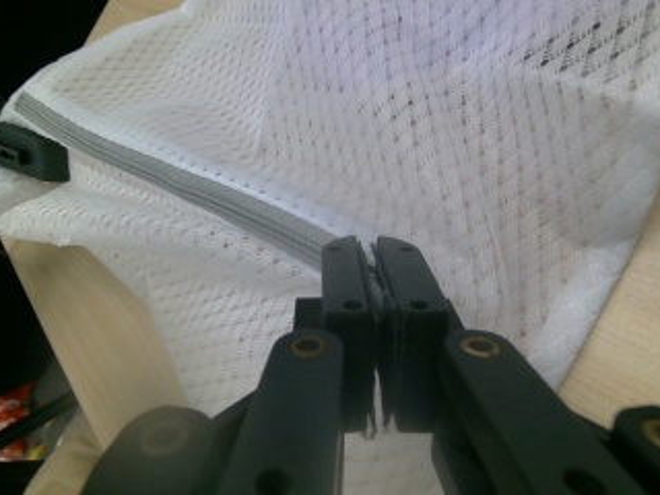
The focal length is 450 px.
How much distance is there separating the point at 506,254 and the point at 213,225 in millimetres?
104

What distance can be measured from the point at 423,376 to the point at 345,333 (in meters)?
0.01

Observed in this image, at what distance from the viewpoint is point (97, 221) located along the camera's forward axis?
0.651 feet

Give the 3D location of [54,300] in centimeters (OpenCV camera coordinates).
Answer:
(-20.8, 4.0, 33.5)

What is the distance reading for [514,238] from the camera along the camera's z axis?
137 mm

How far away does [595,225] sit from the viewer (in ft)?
0.43

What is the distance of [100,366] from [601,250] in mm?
272

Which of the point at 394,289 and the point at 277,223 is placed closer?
the point at 394,289

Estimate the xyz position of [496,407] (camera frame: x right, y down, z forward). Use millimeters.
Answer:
(20, 20, 55)

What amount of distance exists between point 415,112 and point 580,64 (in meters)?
0.05

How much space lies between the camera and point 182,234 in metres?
0.18

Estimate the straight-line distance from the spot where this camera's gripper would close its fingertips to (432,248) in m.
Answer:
0.04

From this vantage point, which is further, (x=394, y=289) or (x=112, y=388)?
(x=112, y=388)

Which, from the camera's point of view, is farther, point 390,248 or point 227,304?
point 227,304

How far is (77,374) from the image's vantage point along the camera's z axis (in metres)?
0.29

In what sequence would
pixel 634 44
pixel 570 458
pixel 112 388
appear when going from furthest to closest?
pixel 112 388
pixel 634 44
pixel 570 458

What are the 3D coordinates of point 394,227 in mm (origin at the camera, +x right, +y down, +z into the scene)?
(23, -7, 160)

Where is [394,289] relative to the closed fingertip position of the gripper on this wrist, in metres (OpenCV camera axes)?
(0.004, 0.001, -0.031)

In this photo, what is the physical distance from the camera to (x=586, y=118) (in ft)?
0.42

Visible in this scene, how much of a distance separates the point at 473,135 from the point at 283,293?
0.278ft

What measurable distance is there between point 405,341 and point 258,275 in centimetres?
9.7

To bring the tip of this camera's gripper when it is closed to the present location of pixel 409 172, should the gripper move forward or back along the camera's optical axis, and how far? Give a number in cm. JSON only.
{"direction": "forward", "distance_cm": 4.6}

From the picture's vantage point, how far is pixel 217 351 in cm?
17.5

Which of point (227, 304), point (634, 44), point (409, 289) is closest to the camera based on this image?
point (409, 289)

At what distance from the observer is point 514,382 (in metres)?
0.06

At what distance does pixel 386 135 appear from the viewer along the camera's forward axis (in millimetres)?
163

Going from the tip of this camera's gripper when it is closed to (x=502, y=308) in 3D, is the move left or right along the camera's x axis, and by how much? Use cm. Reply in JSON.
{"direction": "right", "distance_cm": 4.1}
